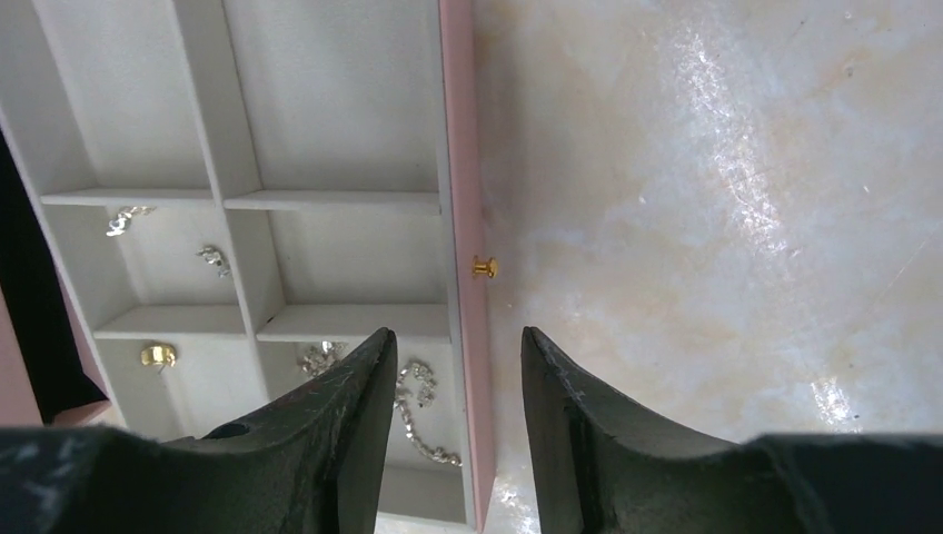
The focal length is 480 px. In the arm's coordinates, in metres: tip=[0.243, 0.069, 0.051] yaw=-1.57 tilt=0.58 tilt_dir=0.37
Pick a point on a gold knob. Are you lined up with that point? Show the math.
Gold knob: pixel (486, 267)
Spot straight below the gripper: (468, 320)
Gap right in the picture ≈ 0.003 m
Gap up in the picture ≈ 0.014 m
Picture right, in the arm's axes = (cos(yaw), sin(yaw)) = (cos(-1.57), sin(-1.57)) = (0.001, -1.000)
Picture up, in the arm's axes = (-sin(yaw), cos(yaw)) = (1.000, 0.001)
Move = gap right × picture right + gap up × picture up = 0.003 × (0.001, -1.000) + 0.014 × (1.000, 0.001) = (0.014, -0.003) m
New position = tip + move = (0.243, 0.069) + (0.014, -0.003) = (0.257, 0.066) m
Length of the move = √(0.014² + (-0.003)²) = 0.014 m
Lined up (within 0.02 m)? 0.014 < 0.02, so yes
